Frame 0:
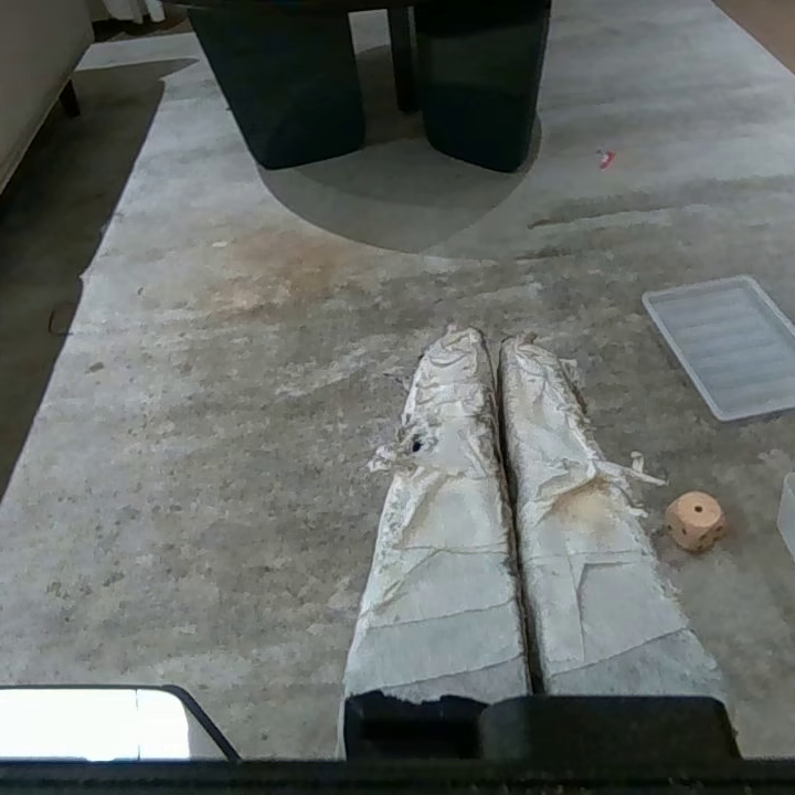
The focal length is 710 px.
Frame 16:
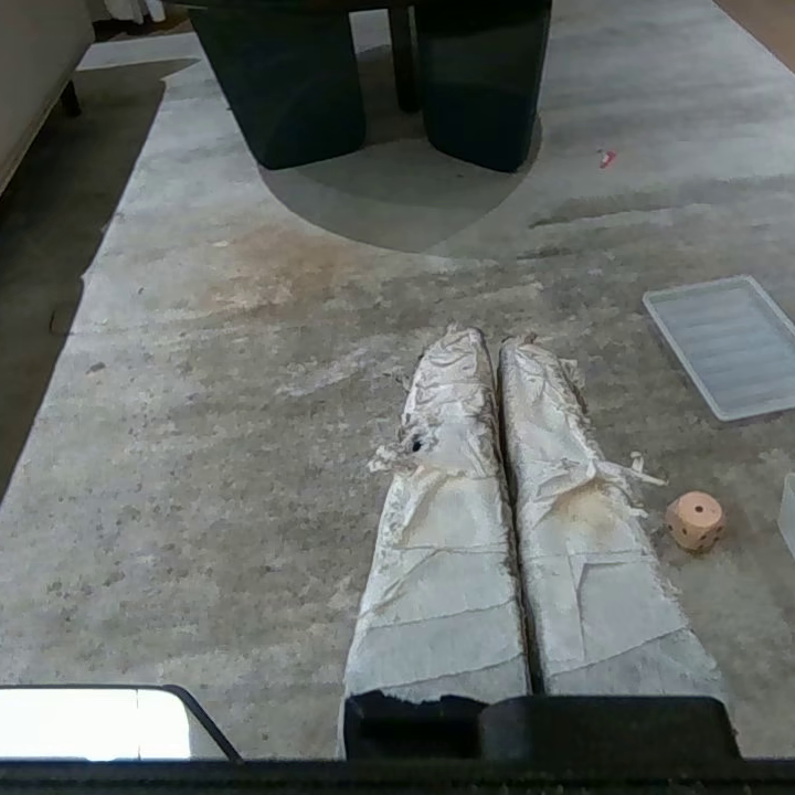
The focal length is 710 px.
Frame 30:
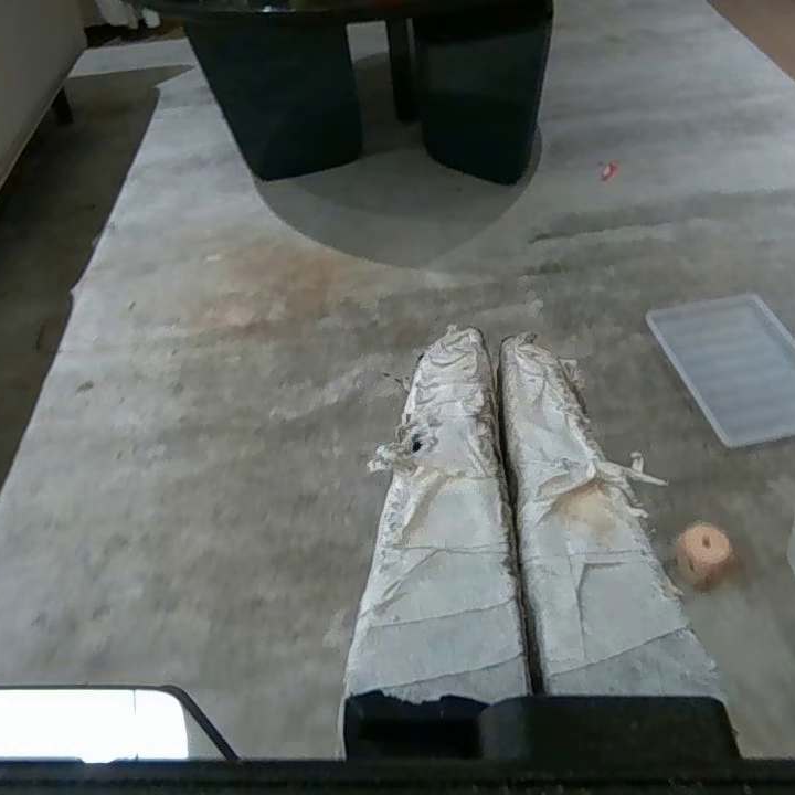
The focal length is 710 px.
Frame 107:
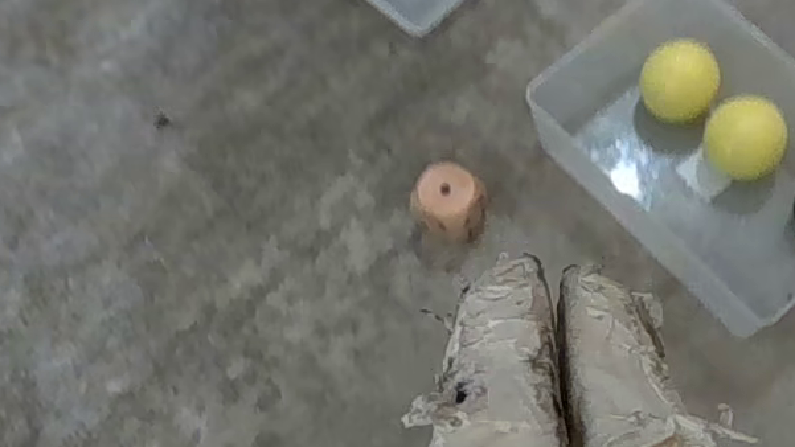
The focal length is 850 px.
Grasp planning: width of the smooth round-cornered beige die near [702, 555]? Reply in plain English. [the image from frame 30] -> About 2.7 inches across.
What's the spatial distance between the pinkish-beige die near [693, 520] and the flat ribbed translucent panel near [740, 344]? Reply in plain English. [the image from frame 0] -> It comes to 14.4 inches.
